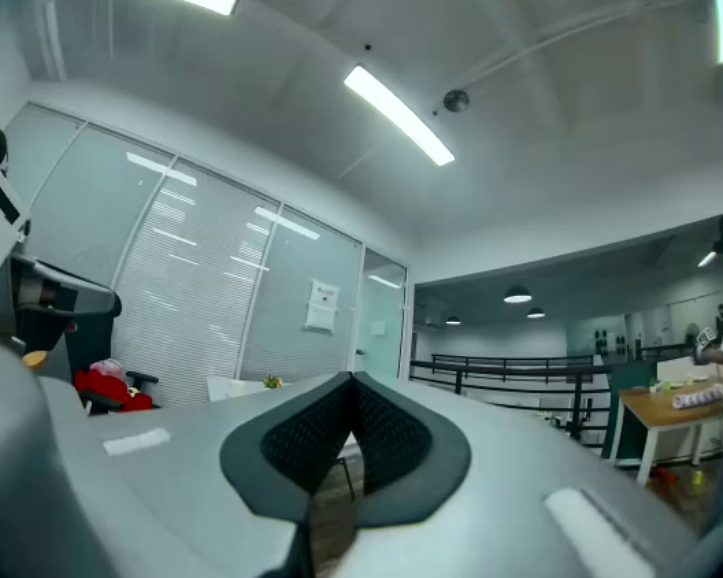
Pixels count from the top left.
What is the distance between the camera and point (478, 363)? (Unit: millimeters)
6087 mm, roughly.
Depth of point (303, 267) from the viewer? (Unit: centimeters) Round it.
Roughly 195 cm.
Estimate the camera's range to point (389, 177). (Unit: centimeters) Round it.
Maybe 274 cm.
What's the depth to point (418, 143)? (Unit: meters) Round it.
Estimated at 1.50 m.
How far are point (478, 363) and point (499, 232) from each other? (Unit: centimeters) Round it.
About 539 cm, straight-line.
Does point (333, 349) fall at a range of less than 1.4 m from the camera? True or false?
False.
